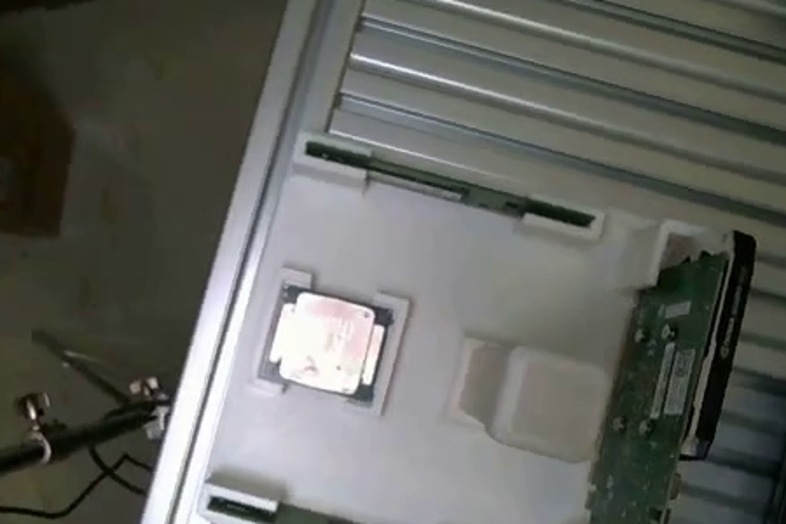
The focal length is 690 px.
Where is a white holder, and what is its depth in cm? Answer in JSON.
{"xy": [528, 289], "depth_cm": 32.9}
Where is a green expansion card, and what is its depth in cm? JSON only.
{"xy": [652, 427], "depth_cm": 27.4}
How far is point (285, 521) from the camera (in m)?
0.31
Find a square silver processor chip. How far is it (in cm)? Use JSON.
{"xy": [327, 341], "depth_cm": 31.7}
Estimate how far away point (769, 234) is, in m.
0.34
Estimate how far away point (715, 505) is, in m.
0.33
